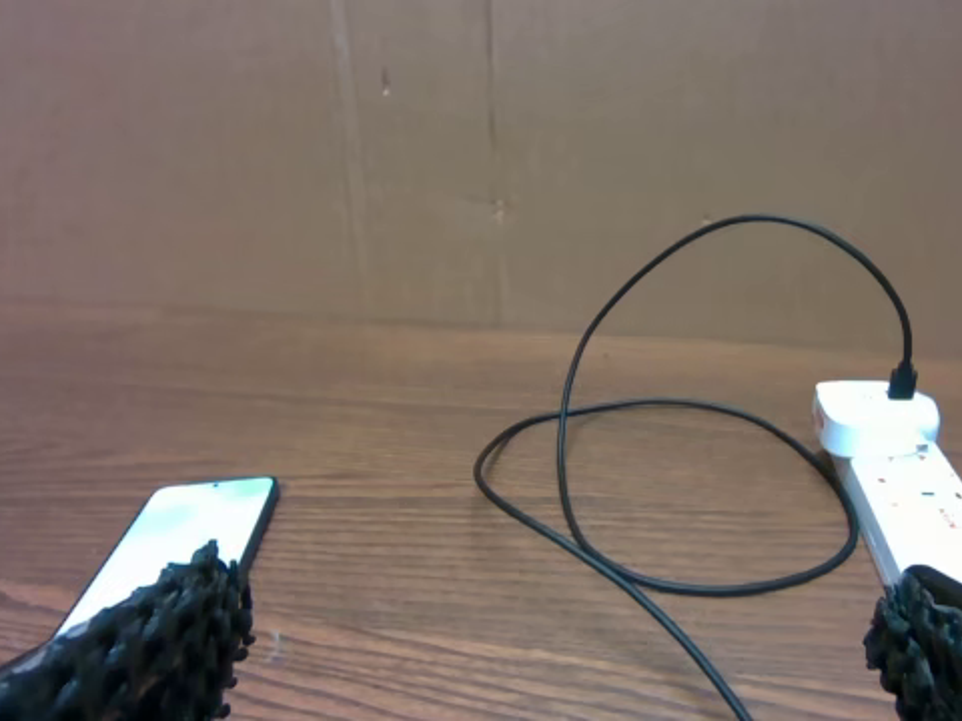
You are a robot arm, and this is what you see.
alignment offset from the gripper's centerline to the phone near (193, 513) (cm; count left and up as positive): (23, -17)
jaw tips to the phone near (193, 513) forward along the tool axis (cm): 24
